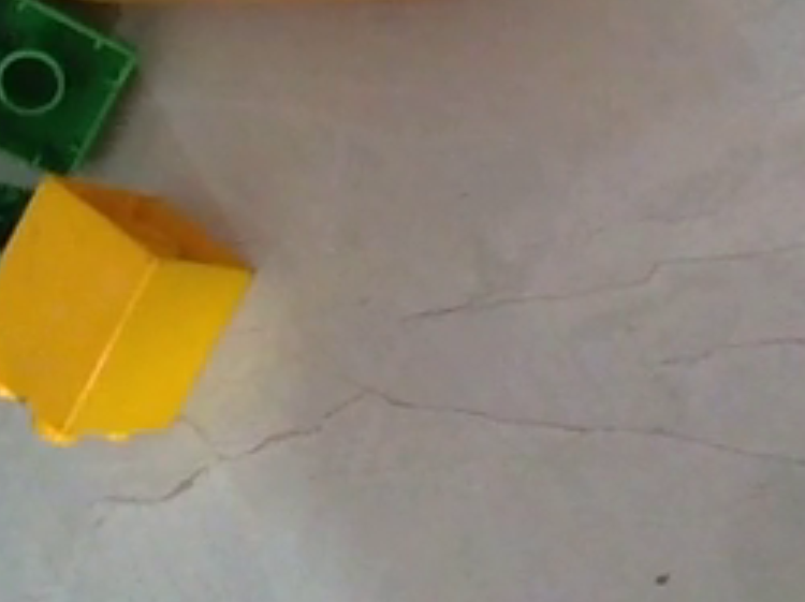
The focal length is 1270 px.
Prompt: Based on the image, is the yellow lego at column 107, row 304 less than 100 mm across? Yes or no?
Response: yes

Prompt: Must the yellow lego at column 107, row 304 go left or right to be in the horizontal centre of the picture?
Response: right

